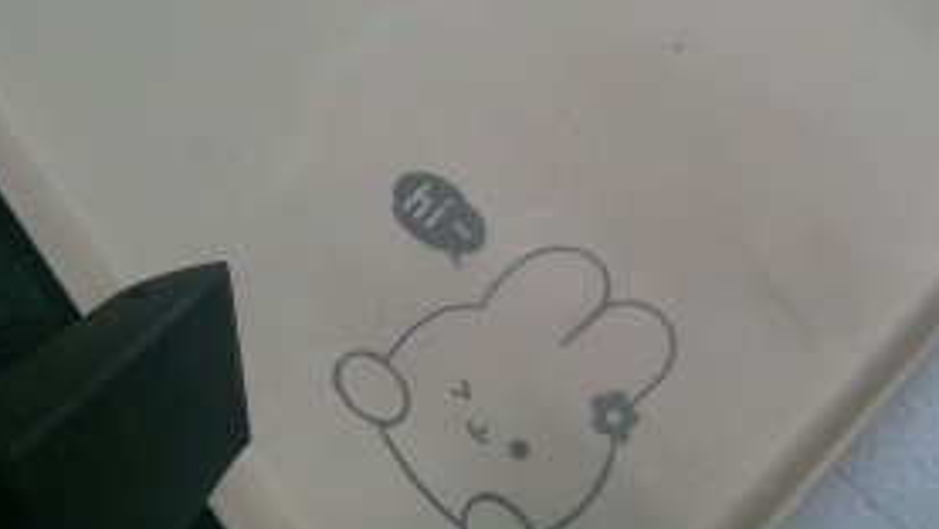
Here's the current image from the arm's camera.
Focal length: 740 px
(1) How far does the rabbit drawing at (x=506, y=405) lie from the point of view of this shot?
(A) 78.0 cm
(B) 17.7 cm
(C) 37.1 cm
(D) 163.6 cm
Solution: (B) 17.7 cm
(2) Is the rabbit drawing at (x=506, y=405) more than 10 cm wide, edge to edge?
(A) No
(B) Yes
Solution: (A) No
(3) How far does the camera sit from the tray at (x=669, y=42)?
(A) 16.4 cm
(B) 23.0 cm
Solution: (B) 23.0 cm
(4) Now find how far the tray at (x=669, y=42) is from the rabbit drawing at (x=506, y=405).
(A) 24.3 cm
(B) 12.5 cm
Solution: (B) 12.5 cm
